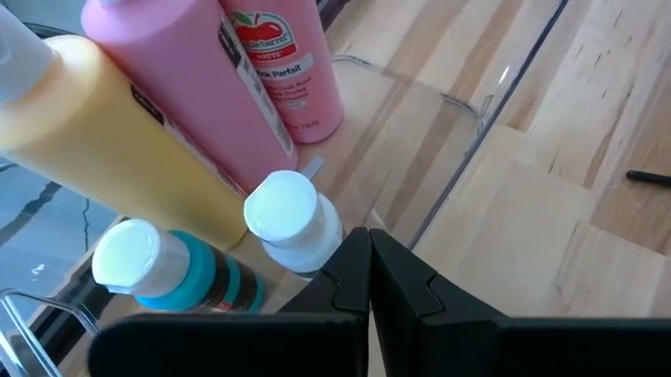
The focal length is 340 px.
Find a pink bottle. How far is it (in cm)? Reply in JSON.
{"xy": [169, 40], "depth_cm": 11.9}
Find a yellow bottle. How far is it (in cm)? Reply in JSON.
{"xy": [85, 134], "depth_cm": 11.3}
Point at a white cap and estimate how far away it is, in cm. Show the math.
Pixel: (141, 254)
Opposite edges: (99, 241), (180, 283)
Size in the image = √((180 - 99)² + (283 - 241)²) = 91 px
True size ≈ 3.3 cm
Depth = focal length × true size / size in the image = 340 × 3.3 / 91 = 12.3 cm
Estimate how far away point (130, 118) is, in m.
0.126
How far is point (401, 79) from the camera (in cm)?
26.4
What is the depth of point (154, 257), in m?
0.121
